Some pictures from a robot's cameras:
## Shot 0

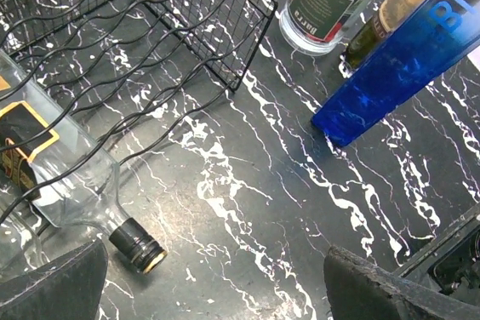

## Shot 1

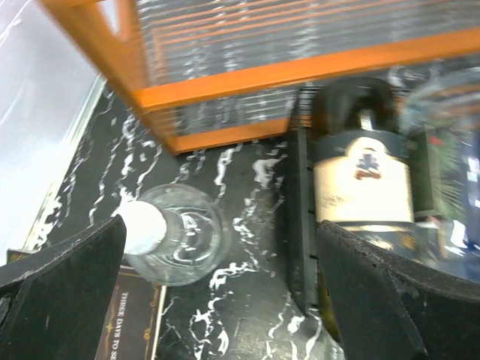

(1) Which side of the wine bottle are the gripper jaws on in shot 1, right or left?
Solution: Left
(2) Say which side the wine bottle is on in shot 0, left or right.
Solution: Left
